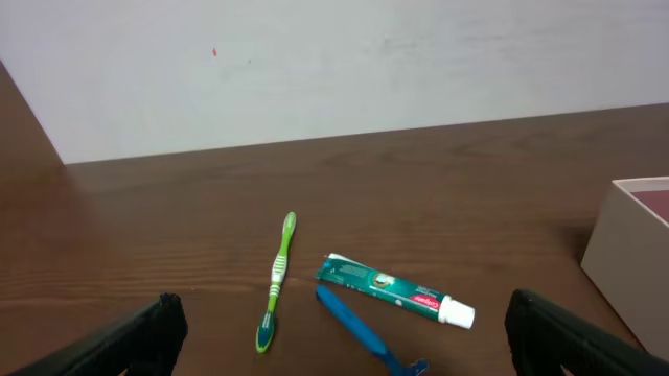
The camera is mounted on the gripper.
**how far up or down should you move the gripper, in its own frame, to line up on the toothbrush @ (266, 328)?**
Around 5.9 in down, I think.

**Should you shift left or right to be lined up with the toothbrush @ (266, 328)?**
Easy: left.

**If the gripper were to line up with the blue razor @ (353, 324), would it shift left or right?**
Should be right.

**How far must the jaws travel forward to reach the level of the toothbrush @ (266, 328)?**
Approx. 5.0 in.

